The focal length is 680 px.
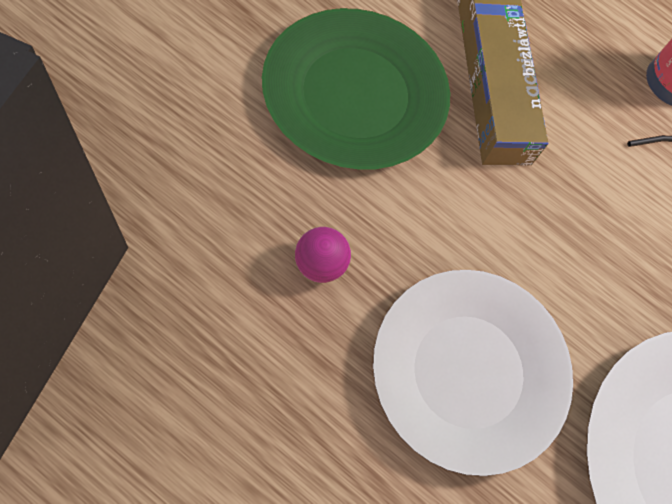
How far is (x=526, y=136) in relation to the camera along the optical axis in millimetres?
558

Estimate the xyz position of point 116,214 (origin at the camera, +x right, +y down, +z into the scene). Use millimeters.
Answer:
(-168, -29, 535)

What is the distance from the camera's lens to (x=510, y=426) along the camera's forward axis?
0.500 meters

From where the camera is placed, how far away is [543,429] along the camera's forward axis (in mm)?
494

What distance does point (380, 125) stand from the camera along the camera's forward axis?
58.7cm

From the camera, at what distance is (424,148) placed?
1.874 ft

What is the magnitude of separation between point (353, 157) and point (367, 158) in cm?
1.2

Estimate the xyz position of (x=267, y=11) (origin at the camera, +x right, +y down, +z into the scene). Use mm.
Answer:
(-62, -218, 621)

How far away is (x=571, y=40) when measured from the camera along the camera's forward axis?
0.652 m

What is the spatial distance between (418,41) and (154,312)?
1.084 feet

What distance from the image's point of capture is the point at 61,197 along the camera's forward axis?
388 millimetres

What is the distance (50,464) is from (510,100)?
0.445 m

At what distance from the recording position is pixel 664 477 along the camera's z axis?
502 mm

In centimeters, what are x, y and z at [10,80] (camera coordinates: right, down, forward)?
(-14.1, -7.5, 30.5)

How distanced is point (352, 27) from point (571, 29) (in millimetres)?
223

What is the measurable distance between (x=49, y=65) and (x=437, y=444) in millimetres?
434

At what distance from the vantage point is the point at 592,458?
485mm
